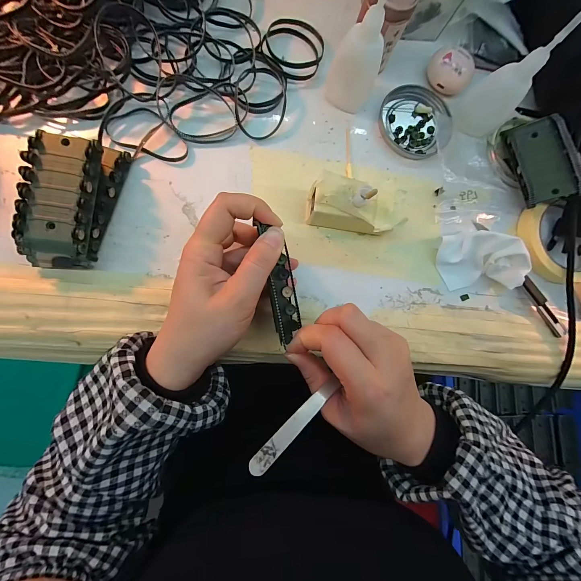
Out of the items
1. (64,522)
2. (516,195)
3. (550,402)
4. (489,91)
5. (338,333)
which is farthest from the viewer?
(550,402)

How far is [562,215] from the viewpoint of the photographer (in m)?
0.290

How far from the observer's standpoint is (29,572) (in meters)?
0.185

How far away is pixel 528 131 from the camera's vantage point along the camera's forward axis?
28.5 centimetres

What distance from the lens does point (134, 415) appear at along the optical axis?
6.32 inches

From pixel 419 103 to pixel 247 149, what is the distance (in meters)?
0.196

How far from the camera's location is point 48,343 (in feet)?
0.723

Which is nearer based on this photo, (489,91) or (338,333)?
(338,333)

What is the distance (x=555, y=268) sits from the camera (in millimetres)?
277

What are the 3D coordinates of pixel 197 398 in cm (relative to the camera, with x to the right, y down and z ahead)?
(-6.9, 8.0, 20.3)

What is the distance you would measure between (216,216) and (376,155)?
0.645 feet

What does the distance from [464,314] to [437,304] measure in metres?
0.031

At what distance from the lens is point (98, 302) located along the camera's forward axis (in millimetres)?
224

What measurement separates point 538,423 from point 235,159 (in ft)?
2.564

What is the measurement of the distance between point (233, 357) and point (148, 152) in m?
0.203

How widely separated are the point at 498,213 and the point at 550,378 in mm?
178

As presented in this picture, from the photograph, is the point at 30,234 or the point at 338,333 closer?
the point at 338,333

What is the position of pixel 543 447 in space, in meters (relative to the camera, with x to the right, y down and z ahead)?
(0.535, 0.331, 0.577)

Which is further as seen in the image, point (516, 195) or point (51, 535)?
point (516, 195)

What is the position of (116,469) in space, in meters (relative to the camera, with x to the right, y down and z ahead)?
(-0.120, 0.123, 0.188)

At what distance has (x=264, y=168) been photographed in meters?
0.268

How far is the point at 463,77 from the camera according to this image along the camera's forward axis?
28.8cm

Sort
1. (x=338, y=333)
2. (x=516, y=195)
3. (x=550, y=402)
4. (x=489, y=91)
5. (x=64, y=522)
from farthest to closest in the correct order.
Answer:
(x=550, y=402) > (x=516, y=195) > (x=489, y=91) > (x=64, y=522) > (x=338, y=333)
